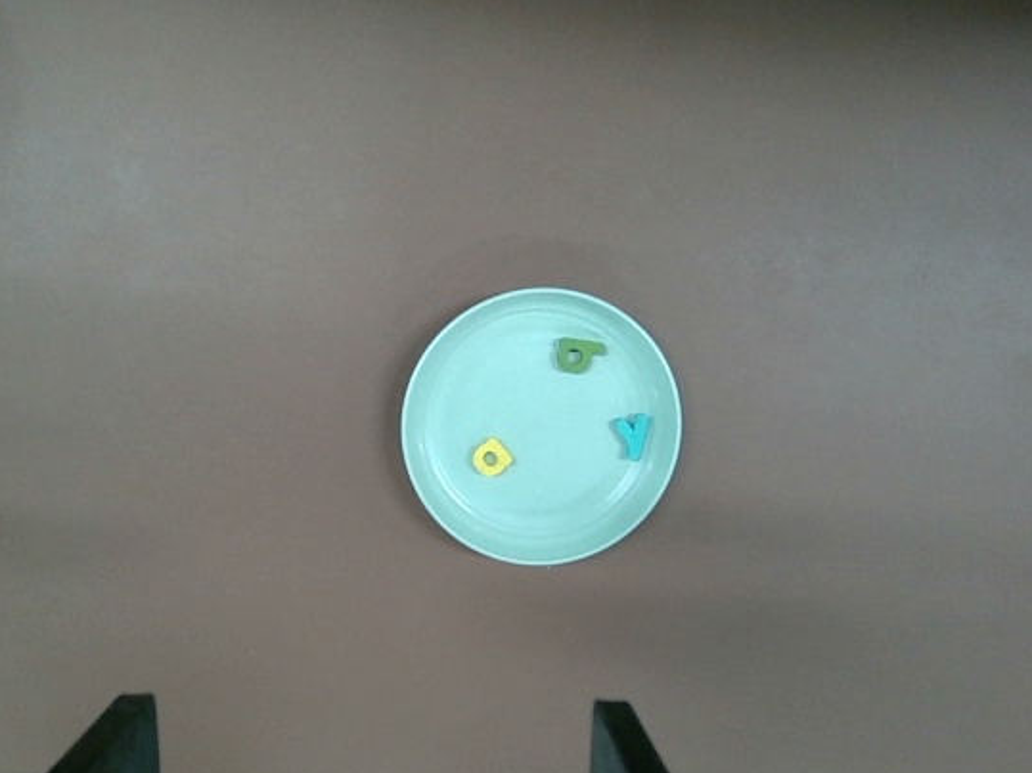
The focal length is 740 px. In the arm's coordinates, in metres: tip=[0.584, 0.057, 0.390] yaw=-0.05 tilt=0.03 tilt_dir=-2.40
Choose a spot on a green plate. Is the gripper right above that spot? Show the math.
Green plate: pixel (454, 473)
Spot straight below the gripper: (420, 458)
Gap right in the image ≈ 0.026 m
Gap up in the image ≈ -0.013 m
Image right, in the arm's axes = (cos(yaw), sin(yaw)) = (cos(-0.05), sin(-0.05)) = (0.999, -0.050)
Image up, in the arm's axes = (-sin(yaw), cos(yaw)) = (0.050, 0.999)
Move = gap right × image right + gap up × image up = 0.026 × (0.999, -0.050) + (-0.013) × (0.050, 0.999) = (0.025, -0.014) m
Goal = tip + move = (0.584, 0.057) + (0.025, -0.014) = (0.609, 0.043) m
Length of the move = √(0.025² + (-0.014)²) = 0.029 m
Lined up (within 0.02 m)? 0.029 ≥ 0.02, so no
